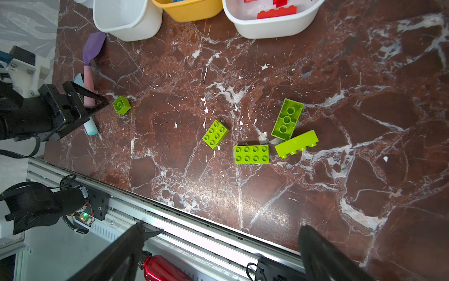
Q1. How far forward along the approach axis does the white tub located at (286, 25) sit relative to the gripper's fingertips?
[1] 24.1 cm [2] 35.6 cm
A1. [1]

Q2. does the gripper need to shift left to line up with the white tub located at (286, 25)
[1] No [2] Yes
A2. [1]

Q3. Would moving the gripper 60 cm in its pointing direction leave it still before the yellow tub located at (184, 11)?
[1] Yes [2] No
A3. [2]

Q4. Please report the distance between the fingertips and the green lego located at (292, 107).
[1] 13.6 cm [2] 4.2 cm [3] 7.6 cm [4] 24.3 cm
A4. [4]

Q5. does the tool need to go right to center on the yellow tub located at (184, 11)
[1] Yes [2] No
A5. [2]

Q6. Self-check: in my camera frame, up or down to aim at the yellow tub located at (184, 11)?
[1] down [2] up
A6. [2]

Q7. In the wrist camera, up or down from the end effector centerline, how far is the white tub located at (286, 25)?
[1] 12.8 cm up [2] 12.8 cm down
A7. [1]

